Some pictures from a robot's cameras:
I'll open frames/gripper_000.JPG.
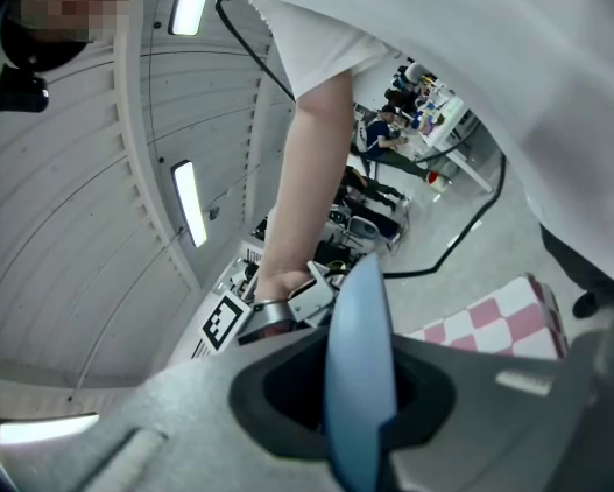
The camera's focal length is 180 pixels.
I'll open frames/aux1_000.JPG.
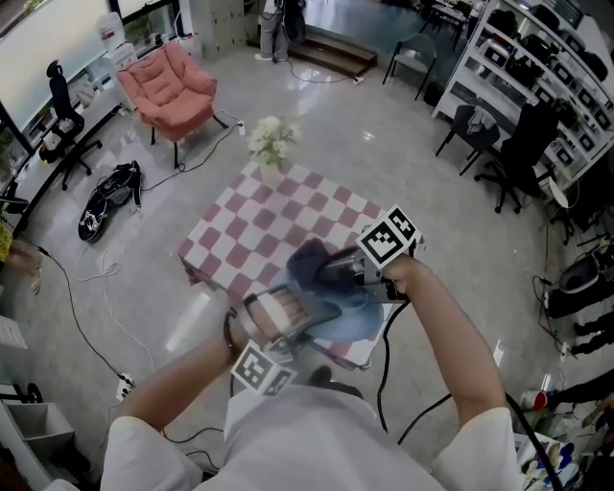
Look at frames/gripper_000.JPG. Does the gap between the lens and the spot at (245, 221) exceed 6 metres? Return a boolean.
False
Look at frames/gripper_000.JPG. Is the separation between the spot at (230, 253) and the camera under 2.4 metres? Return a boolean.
False
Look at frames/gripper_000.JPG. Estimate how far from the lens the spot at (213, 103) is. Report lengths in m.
1.79 metres
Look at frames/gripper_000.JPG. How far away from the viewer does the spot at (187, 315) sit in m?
2.78 metres
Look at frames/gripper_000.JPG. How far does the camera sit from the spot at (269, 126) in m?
3.08 metres
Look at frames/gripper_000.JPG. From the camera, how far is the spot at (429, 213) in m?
1.92 metres
